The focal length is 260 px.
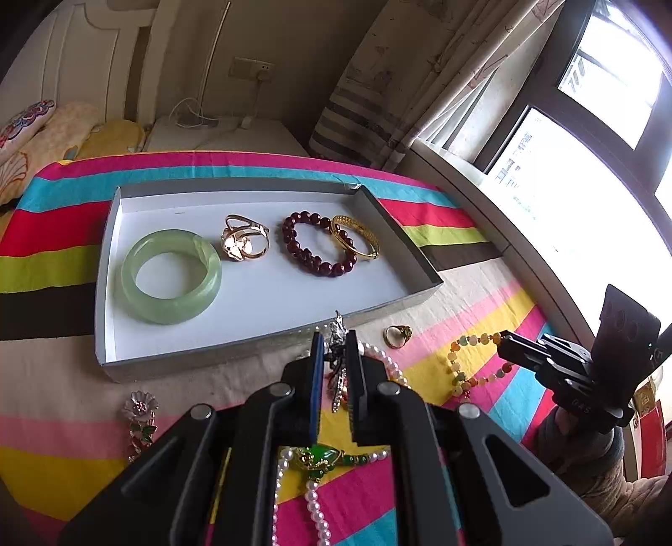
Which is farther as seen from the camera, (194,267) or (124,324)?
(194,267)

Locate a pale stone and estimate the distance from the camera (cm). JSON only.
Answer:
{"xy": [453, 355], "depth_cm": 22.6}

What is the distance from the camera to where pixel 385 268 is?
0.277 metres

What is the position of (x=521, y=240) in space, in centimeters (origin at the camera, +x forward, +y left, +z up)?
(45.4, -40.7, 7.8)

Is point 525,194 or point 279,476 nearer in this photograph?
point 279,476

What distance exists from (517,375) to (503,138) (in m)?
0.922

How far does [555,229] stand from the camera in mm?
818

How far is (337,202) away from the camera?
12.77 inches

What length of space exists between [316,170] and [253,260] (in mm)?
229

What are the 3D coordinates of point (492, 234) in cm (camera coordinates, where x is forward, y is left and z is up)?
(51.3, -36.3, 9.7)

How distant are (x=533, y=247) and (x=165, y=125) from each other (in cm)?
109.9

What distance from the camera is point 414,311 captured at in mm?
253

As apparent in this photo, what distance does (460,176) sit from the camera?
0.561m

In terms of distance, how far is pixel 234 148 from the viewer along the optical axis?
0.632 meters

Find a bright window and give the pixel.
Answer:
(588,125)

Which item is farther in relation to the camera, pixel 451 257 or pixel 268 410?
pixel 451 257

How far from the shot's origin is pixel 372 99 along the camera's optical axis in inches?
27.14

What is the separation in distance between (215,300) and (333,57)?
1.099m

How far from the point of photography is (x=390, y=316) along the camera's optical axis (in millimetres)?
236
